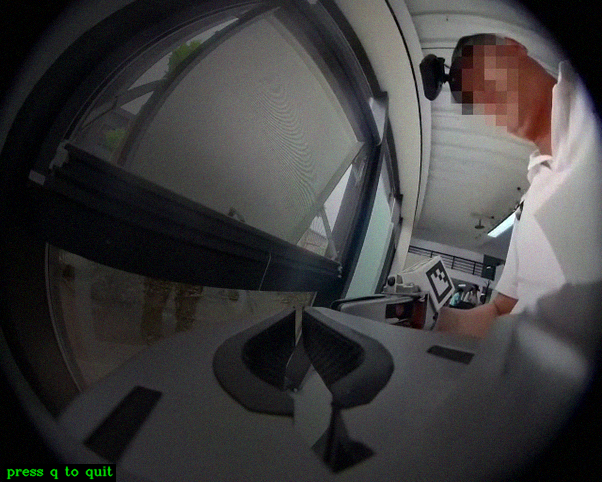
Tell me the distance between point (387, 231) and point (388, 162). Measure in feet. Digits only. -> 3.2
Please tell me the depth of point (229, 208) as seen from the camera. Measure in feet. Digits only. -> 1.7
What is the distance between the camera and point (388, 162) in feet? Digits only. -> 4.7
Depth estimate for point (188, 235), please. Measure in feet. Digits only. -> 0.6
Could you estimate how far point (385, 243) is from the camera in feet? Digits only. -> 6.5
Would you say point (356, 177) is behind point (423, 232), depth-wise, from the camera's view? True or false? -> False.
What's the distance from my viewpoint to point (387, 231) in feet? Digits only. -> 6.3
